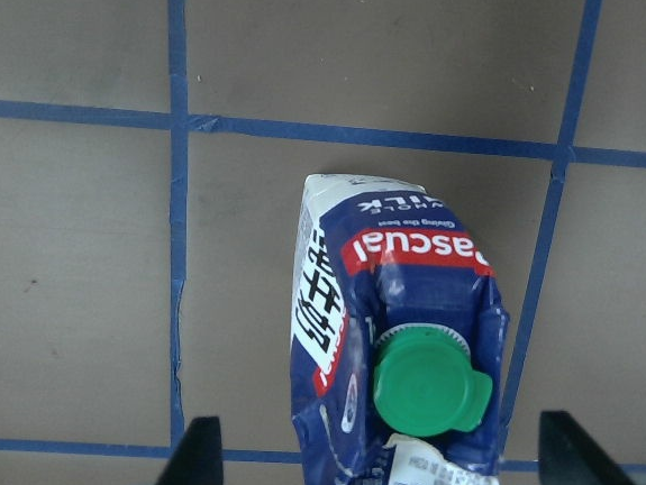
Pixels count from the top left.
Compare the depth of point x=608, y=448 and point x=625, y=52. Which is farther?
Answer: point x=608, y=448
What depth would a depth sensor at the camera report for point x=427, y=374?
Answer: 0.15 m
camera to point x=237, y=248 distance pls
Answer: 0.34 m
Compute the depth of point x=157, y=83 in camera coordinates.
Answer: 0.31 m
